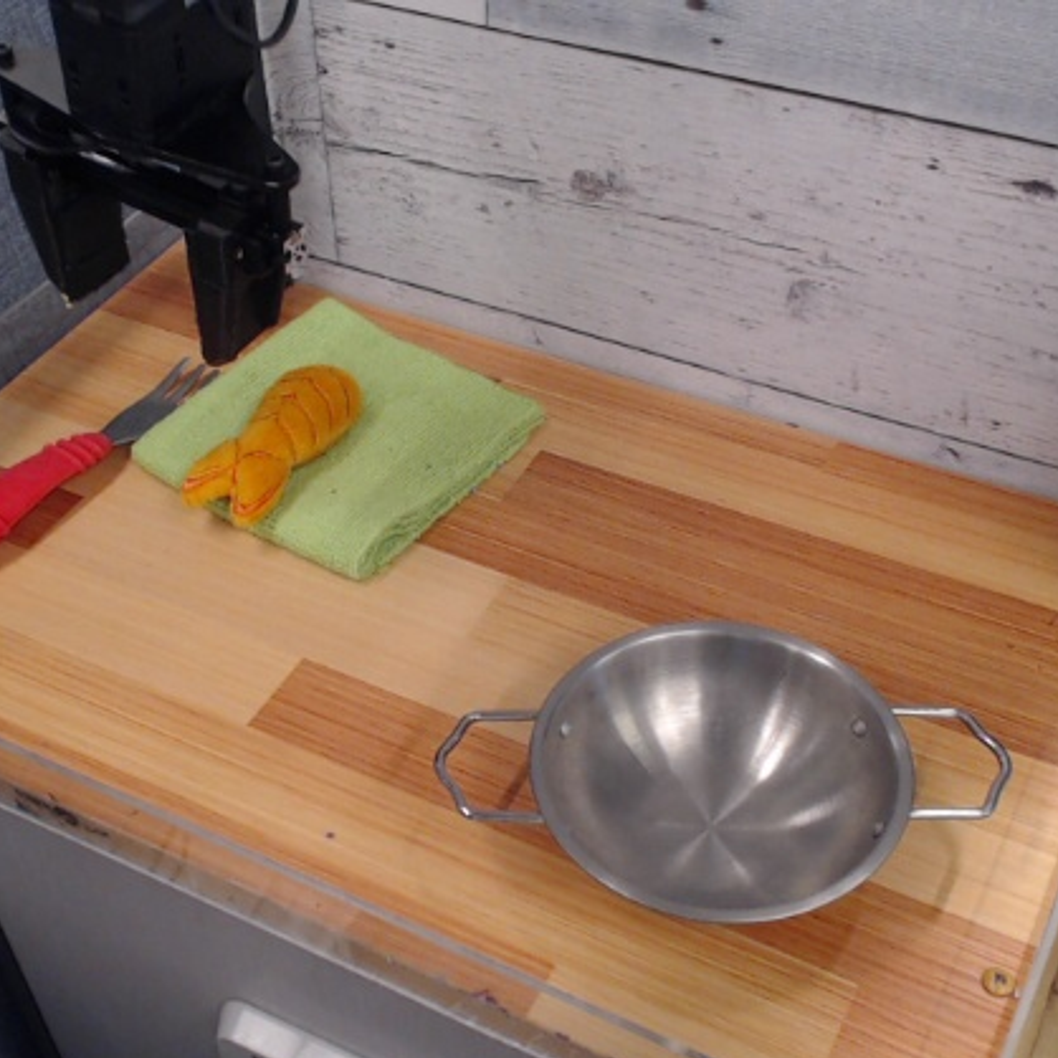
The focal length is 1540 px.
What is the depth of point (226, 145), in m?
0.398
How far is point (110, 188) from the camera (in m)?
0.425
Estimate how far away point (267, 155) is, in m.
0.396
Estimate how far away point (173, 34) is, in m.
0.385
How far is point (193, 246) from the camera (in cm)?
40.7
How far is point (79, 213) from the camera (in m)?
0.444
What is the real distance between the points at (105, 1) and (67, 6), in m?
0.020
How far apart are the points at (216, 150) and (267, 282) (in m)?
0.048
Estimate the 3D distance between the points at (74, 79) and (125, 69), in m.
0.021
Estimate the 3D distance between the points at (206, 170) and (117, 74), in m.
0.031
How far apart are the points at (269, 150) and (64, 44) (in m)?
0.056
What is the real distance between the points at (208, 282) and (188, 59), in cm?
5.6
